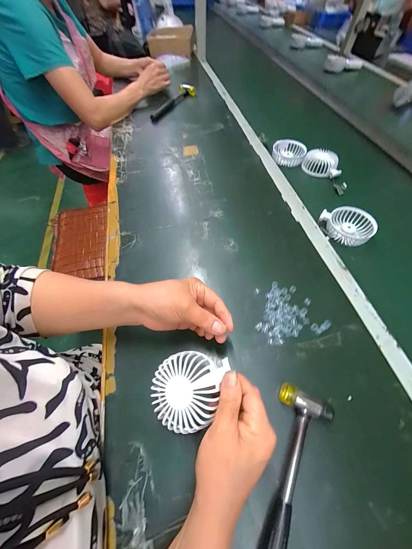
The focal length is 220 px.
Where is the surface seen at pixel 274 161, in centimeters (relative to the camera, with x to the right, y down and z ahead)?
(19.1, -31.6, 61.9)

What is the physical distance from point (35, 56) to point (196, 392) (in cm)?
94.6

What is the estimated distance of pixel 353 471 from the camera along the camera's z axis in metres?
0.257

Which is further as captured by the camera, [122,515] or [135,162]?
[135,162]

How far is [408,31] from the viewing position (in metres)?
1.179

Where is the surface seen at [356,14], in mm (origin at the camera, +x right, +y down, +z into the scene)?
(761, -1312, 1117)

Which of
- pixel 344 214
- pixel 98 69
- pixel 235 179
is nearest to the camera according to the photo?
pixel 344 214

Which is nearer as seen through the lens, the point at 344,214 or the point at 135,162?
the point at 344,214

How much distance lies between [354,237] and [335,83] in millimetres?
1294

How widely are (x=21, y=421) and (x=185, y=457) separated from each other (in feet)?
0.594

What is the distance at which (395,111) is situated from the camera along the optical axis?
2.731 feet

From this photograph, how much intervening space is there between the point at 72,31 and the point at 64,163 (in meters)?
0.425

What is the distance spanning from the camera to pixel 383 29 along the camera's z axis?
111.3cm

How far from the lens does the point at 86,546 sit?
0.193 m

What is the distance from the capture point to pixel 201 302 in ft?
0.964

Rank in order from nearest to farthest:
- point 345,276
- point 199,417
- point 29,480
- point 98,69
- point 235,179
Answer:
point 29,480 < point 199,417 < point 345,276 < point 235,179 < point 98,69

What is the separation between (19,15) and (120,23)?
178.2cm

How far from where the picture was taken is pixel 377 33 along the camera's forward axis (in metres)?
1.128

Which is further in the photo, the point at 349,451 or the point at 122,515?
the point at 349,451

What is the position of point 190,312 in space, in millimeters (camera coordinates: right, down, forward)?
(-18, 45, 266)

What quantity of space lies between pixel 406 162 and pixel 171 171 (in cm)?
67.9

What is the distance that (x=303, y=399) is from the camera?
0.895ft

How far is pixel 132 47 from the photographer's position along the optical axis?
1.022 m
